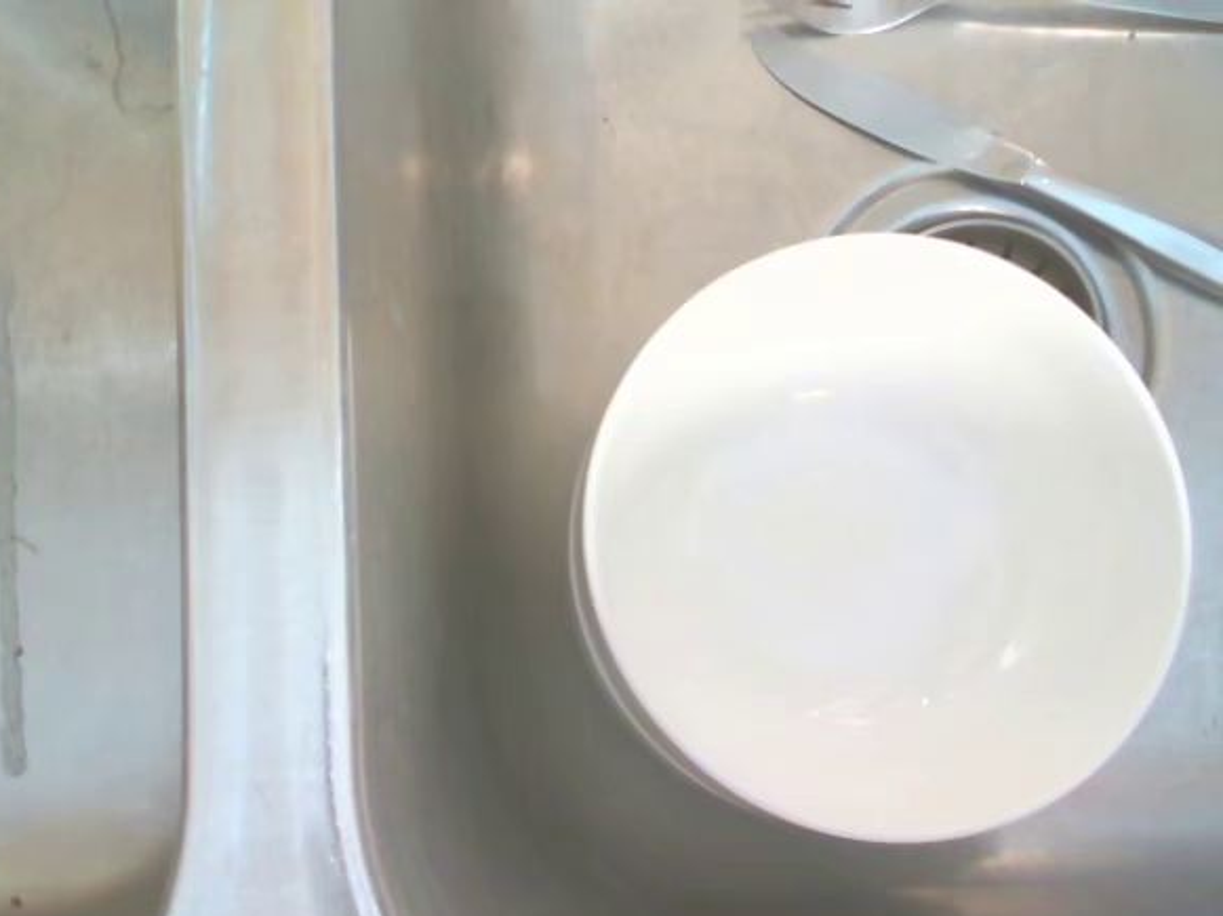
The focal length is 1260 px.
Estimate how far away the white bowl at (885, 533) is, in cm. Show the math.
Actual size ≈ 15.4 cm
Edges: (885, 234), (885, 841)
Size in the image = 841 - 234 = 607 px
Depth = focal length · actual size / size in the image = 1260 · 15.4 / 607 = 32.0 cm
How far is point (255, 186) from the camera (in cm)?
23.1
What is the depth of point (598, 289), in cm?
43.2
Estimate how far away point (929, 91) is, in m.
0.44
